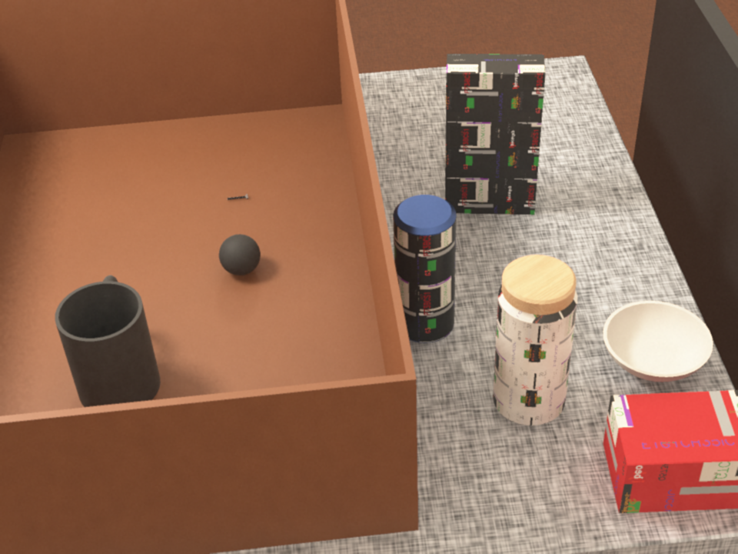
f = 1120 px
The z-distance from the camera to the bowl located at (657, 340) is 1.00m.
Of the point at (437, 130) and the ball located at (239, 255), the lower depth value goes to the ball located at (239, 255).
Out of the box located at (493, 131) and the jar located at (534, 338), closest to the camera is the jar.
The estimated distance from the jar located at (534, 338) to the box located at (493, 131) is 0.29m.
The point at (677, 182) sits 1.32m from the camera.
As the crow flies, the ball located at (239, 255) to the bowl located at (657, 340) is 0.39m.
